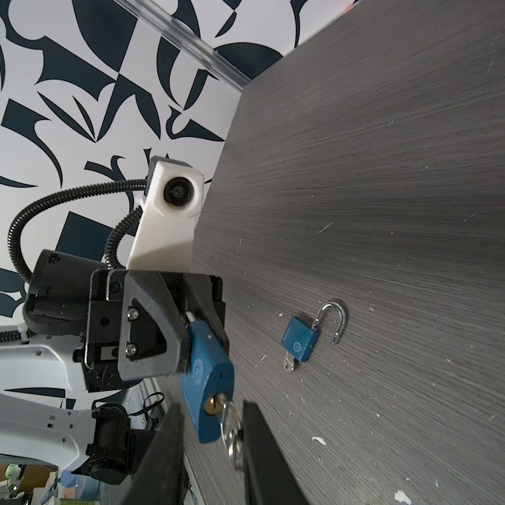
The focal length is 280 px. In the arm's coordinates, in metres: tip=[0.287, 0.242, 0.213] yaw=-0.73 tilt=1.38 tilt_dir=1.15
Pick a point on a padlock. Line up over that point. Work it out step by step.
Padlock: pixel (300, 337)
Going straight down, the gripper lands at: (483, 466)
Error right in the image ~ -0.102 m
Error up in the image ~ 0.120 m
Image right, in the arm's axes = (cos(yaw), sin(yaw)) = (cos(-0.73), sin(-0.73)) = (0.745, -0.667)
Image up, in the arm's axes = (-sin(yaw), cos(yaw)) = (0.667, 0.745)
Move = error right * image right + error up * image up = -0.102 * (0.745, -0.667) + 0.120 * (0.667, 0.745) = (0.004, 0.157) m
New position = tip + move = (0.287, 0.242) + (0.004, 0.157) = (0.291, 0.399) m
Length of the move = sqrt(0.004**2 + 0.157**2) = 0.157 m
Lined up to begin with (within 0.02 m)? 0.157 >= 0.02, so no
